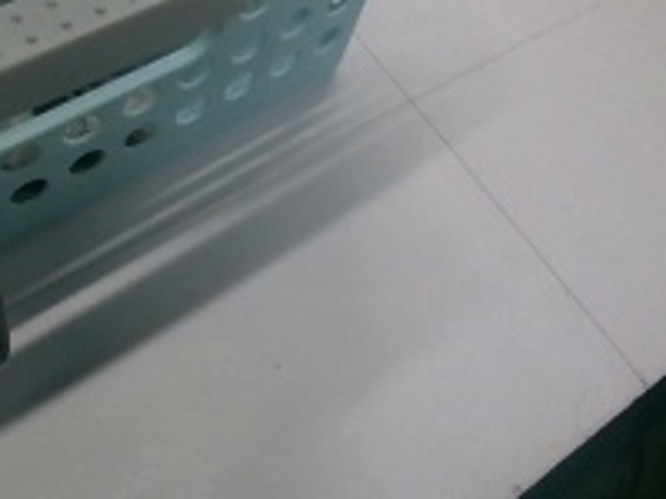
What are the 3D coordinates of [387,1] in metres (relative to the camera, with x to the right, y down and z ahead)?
(0.018, -0.082, 0.245)

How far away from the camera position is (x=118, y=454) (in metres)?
0.16

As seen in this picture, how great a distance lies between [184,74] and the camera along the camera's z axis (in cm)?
16.9

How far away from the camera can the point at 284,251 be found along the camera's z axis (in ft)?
0.64

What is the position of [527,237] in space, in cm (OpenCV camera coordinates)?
(5.6, -0.3, 21.4)

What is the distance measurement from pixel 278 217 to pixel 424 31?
88 millimetres

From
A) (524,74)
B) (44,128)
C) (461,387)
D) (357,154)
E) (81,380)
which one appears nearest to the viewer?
(44,128)

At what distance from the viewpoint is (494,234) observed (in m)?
0.21

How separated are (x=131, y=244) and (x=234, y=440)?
0.06 metres

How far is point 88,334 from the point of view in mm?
174

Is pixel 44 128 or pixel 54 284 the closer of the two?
pixel 44 128

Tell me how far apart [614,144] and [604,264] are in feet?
0.15

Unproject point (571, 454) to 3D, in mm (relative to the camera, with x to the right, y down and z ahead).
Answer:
(61, 53, 187)

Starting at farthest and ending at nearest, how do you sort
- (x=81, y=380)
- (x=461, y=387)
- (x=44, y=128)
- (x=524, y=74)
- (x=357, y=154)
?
(x=524, y=74), (x=357, y=154), (x=461, y=387), (x=81, y=380), (x=44, y=128)

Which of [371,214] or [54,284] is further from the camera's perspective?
[371,214]

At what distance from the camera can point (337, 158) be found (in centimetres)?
21.3

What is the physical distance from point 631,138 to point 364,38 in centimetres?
9.1

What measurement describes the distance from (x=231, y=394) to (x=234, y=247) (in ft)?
0.13

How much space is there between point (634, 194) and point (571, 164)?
0.02 meters

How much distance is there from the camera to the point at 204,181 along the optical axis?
0.20m

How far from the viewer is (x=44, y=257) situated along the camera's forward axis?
0.18 meters

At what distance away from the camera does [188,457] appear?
6.54 inches

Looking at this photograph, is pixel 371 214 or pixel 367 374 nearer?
pixel 367 374
